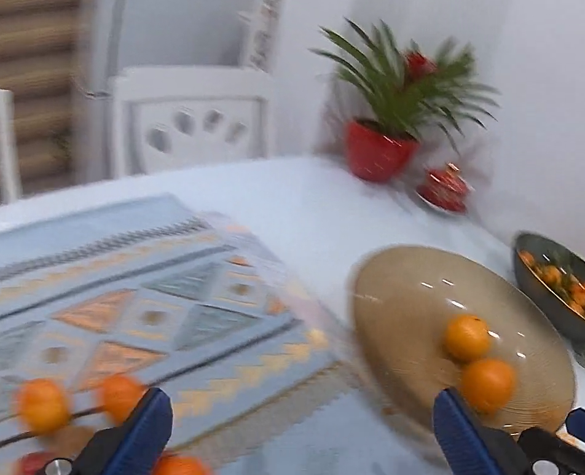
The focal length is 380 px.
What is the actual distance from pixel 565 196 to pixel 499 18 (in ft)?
1.311

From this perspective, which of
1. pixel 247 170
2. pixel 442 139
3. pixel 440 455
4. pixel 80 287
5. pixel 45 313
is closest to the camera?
pixel 440 455

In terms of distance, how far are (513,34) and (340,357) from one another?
736 mm

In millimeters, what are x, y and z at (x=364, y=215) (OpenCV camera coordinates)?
(124, -40, 653)

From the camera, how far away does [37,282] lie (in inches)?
13.04

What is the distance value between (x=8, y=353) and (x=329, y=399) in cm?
29.3

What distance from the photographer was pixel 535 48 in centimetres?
58.5

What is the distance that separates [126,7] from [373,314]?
3.474 feet

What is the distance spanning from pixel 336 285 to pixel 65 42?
1.624 meters

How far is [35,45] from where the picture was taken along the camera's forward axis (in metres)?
1.205

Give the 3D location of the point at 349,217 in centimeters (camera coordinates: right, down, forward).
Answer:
(9.6, -3.5, 63.4)

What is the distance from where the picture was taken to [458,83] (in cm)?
70.9

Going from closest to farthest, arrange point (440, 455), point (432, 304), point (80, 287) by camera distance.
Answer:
point (440, 455), point (80, 287), point (432, 304)

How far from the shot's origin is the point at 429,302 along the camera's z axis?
0.440 m

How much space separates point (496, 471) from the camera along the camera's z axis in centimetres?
6.5

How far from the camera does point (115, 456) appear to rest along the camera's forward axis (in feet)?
0.236

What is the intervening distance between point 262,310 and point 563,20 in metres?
0.781

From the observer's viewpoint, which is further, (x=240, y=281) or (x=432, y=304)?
(x=432, y=304)

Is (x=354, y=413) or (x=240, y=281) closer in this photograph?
(x=354, y=413)

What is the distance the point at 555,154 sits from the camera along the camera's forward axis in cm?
61.2

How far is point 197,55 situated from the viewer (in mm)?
1096

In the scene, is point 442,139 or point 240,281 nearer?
point 240,281

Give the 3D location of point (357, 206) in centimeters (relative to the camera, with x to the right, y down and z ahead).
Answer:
(11.6, -5.8, 67.8)
